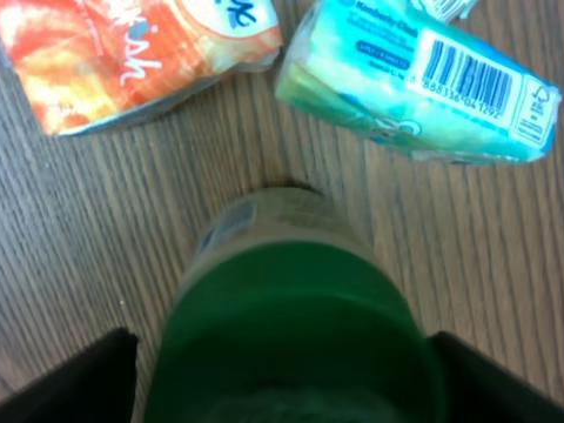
At what distance from the camera does the teal foil packet near x=390, y=74 appear? Give it in millimetres. Format: JSON

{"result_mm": 96}

What's the sideways correction so the jaws line up with the teal foil packet near x=390, y=74? Give it in millimetres. Format: JSON Positive means right.

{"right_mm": 25}

Homework: in the wrist camera image, how far above or below the gripper axis is the teal foil packet near x=390, y=74? Give it in millimetres. Format: JSON Positive means down.

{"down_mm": -62}

